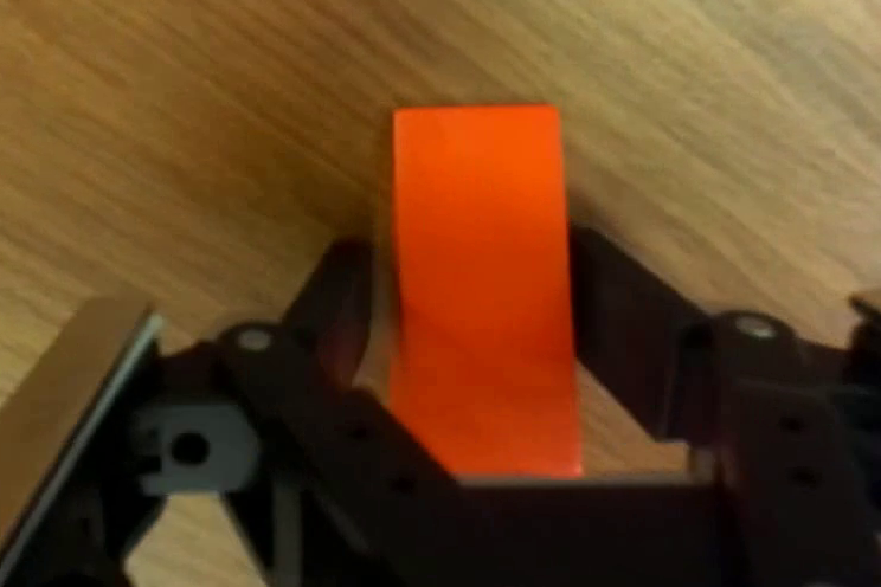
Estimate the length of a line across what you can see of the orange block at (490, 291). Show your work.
Real size ≈ 3.0 cm
Opposite edges: (398, 295), (570, 289)
Apparent size = √((570 - 398)² + (295 - 289)²) = 172 px
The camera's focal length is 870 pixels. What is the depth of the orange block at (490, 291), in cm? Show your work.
Depth = focal length × real size / apparent size = 870 × 3.0 / 172 = 15.2 cm
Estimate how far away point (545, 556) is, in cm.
8.2
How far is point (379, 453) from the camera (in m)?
0.092
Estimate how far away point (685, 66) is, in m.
0.157
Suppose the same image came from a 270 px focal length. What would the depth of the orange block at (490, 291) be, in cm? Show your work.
Depth = focal length × real size / apparent size = 270 × 3.0 / 172 = 4.7 cm
